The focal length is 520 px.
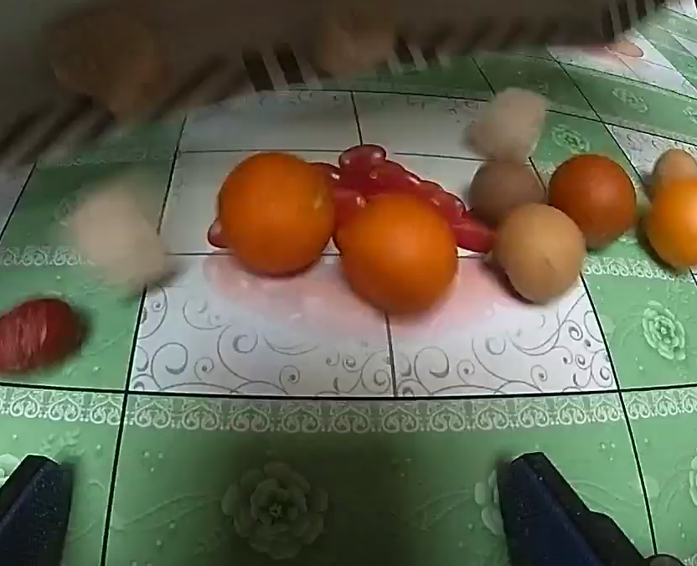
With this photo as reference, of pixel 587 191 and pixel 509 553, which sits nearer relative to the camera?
pixel 509 553

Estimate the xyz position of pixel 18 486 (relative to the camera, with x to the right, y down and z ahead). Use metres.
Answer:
(-0.065, 0.040, 0.082)

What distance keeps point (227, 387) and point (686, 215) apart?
0.527 feet

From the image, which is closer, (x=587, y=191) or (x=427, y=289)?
(x=427, y=289)

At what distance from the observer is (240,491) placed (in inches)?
4.21

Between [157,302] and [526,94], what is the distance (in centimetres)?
15.7

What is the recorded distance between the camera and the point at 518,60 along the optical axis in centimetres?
25.6

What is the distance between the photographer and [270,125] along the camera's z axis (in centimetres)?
19.2

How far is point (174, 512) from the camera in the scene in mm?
102

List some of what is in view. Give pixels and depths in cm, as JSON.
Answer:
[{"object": "red fruit", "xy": [31, 336], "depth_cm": 11.1}, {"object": "green flowered tablecloth", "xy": [276, 432], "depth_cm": 11.7}]

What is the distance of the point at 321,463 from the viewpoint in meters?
0.113

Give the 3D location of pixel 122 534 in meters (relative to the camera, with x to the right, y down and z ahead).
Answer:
(-0.049, 0.056, 0.096)

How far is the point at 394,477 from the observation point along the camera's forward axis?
0.370 feet

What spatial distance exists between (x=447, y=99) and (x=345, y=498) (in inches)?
6.90

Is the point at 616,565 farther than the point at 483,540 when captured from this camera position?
No

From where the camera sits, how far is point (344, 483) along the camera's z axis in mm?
111

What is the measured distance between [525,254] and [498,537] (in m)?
0.075

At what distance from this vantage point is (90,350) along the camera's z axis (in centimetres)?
12.5
